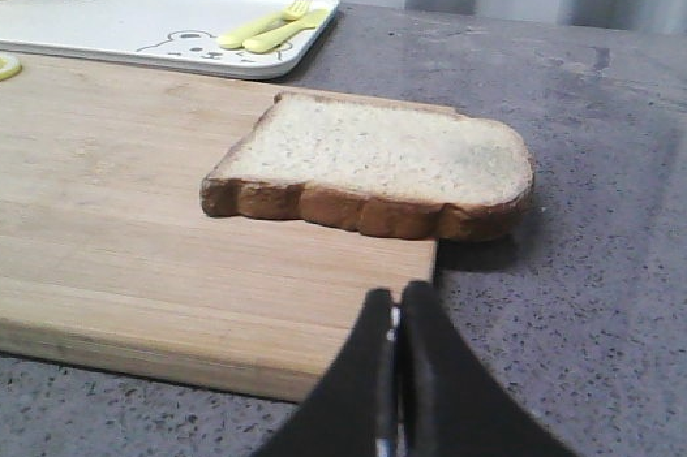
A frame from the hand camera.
Moving sideways, through which edge could the cutting board at (108,274) leave the frame only after the longer trip: right or left?
right
If the image were mistakenly rotated 180 degrees, which side of centre would the cutting board at (108,274) land on, left or right?
right
